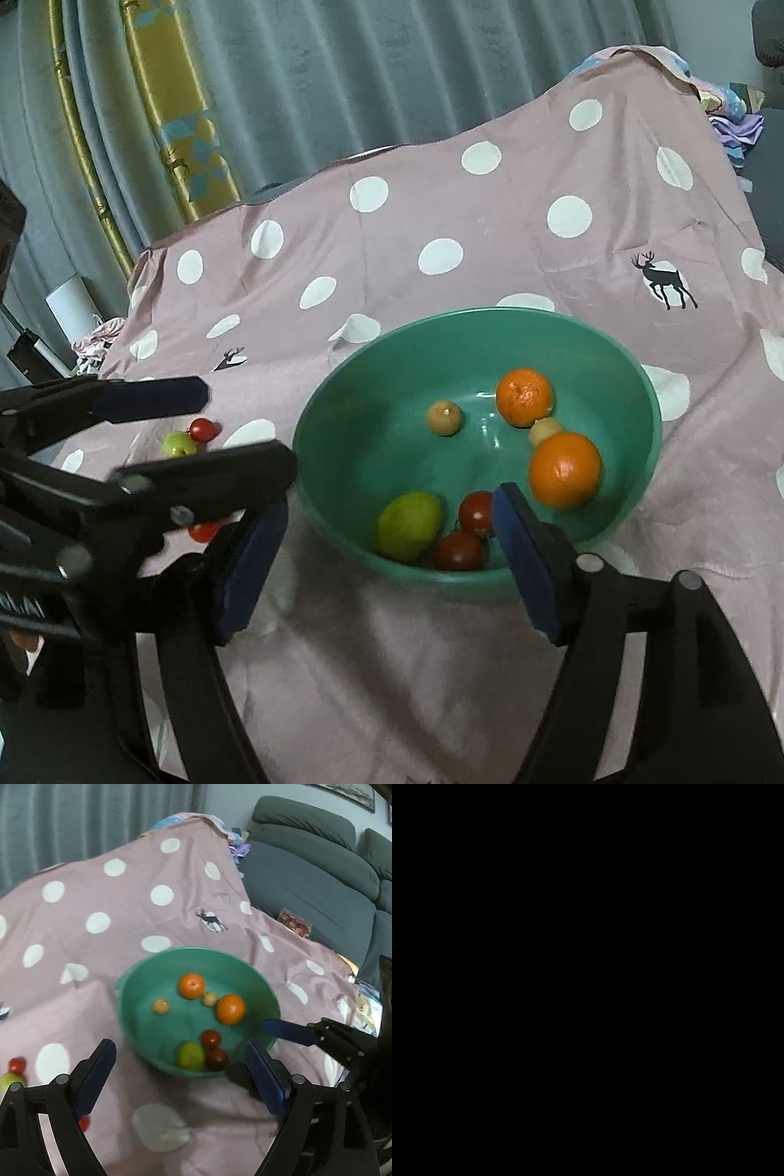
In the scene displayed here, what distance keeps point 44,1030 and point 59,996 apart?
65 mm

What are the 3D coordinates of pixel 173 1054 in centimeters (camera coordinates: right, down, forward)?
(-3.1, 10.3, 24.1)

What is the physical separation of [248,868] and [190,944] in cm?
48.1

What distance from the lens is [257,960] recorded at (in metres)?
0.426

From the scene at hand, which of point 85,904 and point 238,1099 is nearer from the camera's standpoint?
point 238,1099

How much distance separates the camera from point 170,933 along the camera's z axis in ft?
1.518

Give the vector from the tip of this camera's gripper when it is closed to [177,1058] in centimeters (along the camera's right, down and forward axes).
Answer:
(-1.2, 5.6, 8.9)

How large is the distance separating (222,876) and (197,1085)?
0.604 m

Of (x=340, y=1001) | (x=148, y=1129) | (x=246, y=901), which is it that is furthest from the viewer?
(x=246, y=901)

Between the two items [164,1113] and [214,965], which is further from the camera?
[214,965]

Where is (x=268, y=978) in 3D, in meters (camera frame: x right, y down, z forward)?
(0.164, -0.004, 0.400)

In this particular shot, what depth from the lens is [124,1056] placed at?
203 mm

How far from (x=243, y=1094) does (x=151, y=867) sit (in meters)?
0.610

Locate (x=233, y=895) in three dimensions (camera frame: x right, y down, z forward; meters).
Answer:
(0.134, -0.295, 0.592)

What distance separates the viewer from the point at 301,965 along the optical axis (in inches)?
18.80

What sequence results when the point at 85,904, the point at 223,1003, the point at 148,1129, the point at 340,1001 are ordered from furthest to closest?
the point at 85,904, the point at 340,1001, the point at 223,1003, the point at 148,1129

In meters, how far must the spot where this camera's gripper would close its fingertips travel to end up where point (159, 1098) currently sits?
0.100

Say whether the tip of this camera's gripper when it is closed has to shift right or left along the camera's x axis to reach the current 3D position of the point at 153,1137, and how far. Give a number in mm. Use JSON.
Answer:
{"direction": "left", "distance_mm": 32}

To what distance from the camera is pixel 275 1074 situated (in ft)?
0.246

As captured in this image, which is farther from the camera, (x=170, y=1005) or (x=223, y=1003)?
(x=170, y=1005)

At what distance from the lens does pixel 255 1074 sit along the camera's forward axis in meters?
0.090

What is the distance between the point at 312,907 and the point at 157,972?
608 millimetres

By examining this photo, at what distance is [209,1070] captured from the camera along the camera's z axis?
22.1 cm

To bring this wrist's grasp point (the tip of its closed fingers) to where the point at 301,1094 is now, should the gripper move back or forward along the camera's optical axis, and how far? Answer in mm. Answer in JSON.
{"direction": "back", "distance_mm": 69}

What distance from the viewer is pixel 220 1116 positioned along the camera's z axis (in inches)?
6.91

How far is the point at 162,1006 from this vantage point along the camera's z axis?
27.7 centimetres

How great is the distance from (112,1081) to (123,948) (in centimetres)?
29.3
